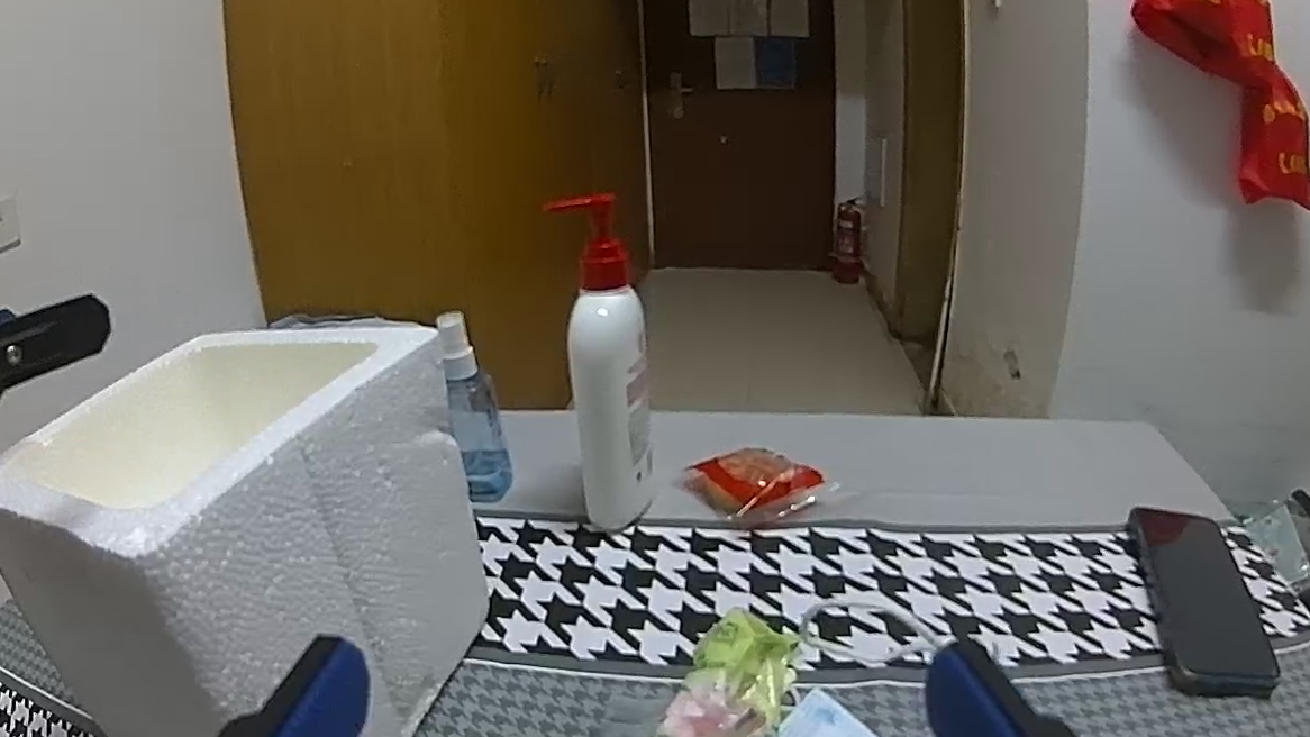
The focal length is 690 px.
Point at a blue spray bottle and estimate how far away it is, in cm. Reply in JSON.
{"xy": [476, 414], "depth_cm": 44.5}
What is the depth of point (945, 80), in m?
2.215
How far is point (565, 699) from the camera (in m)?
0.311
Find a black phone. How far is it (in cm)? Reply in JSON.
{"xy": [1201, 599], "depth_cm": 29.9}
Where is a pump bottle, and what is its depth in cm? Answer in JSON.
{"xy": [611, 402], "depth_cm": 38.8}
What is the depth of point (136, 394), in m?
0.278
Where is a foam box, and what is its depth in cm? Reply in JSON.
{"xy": [229, 537], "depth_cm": 17.7}
